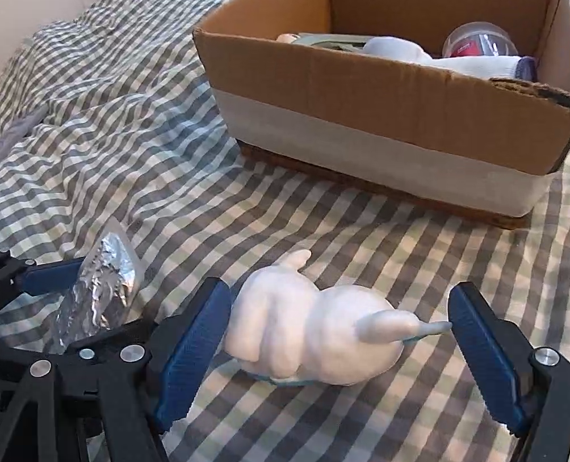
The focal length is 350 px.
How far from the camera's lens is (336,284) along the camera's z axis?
18.2 cm

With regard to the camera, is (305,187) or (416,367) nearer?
(416,367)

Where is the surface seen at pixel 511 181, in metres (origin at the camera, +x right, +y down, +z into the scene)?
(0.113, -0.023, 0.149)

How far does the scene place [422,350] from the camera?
0.151 metres

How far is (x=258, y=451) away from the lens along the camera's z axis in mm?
132

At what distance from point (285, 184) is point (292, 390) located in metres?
0.139

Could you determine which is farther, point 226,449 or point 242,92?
point 242,92

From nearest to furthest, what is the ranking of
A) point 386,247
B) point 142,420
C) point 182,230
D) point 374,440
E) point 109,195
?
point 142,420 < point 374,440 < point 386,247 < point 182,230 < point 109,195

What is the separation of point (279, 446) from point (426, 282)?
4.39 inches

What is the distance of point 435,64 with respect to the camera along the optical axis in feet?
0.546

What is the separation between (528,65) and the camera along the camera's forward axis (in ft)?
0.425

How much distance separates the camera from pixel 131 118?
0.301 m

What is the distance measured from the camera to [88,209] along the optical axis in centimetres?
25.1

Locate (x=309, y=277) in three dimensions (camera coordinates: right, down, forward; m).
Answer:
(0.013, 0.025, 0.184)

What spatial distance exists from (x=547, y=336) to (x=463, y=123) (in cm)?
11.5

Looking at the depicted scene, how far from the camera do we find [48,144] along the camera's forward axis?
29.1 cm

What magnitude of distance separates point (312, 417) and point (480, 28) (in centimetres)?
27.1
